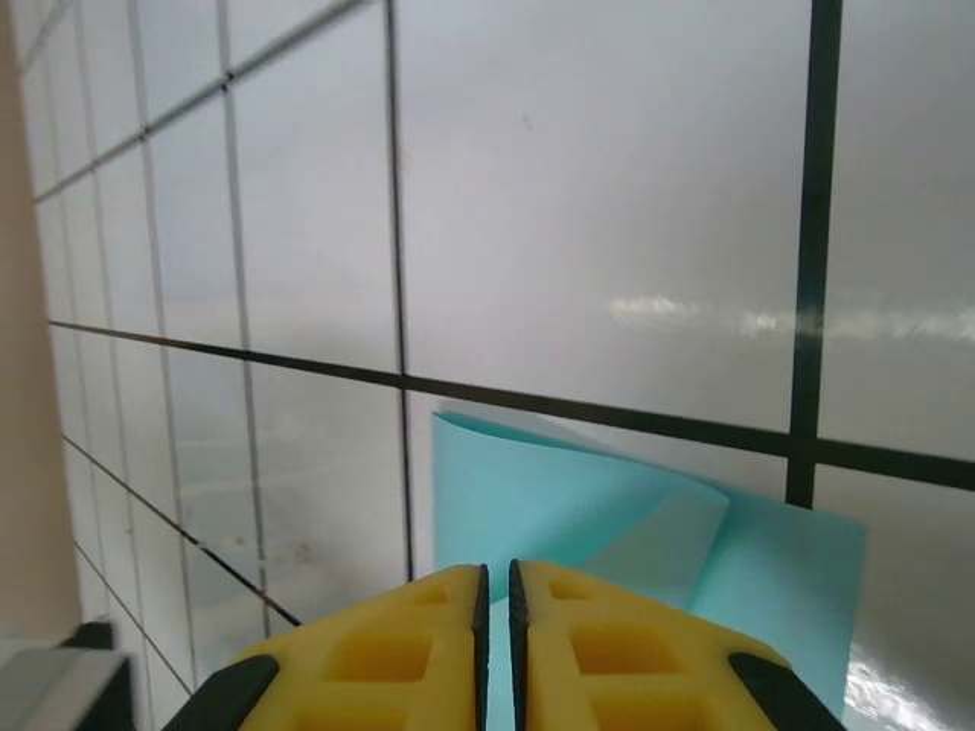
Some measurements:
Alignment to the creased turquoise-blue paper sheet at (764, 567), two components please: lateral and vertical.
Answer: right: 4.3 centimetres / up: 0.1 centimetres
